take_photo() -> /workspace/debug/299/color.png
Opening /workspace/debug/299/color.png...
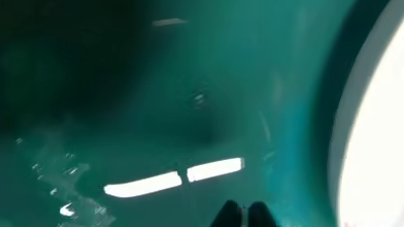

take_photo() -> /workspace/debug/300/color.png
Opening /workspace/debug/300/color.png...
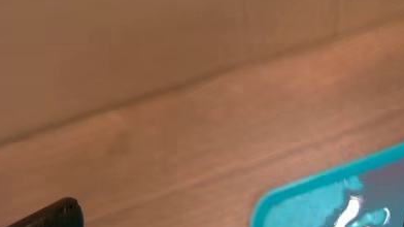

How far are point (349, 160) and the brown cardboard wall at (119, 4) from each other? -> 356 millimetres
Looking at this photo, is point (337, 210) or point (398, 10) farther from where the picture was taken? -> point (398, 10)
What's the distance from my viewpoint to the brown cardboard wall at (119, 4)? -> 416 millimetres
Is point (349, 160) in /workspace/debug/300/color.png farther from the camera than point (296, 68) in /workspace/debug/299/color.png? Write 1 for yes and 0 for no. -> 1
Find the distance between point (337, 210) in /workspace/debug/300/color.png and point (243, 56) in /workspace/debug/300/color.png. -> 270 millimetres
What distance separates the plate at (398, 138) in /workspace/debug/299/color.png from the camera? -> 124 millimetres
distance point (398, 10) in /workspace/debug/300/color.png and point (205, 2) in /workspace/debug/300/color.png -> 338 millimetres
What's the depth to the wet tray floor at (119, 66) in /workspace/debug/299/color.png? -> 96 millimetres
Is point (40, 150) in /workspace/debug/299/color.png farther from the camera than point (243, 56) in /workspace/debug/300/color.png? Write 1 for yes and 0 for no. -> 0
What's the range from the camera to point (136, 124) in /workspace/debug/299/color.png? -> 103 millimetres
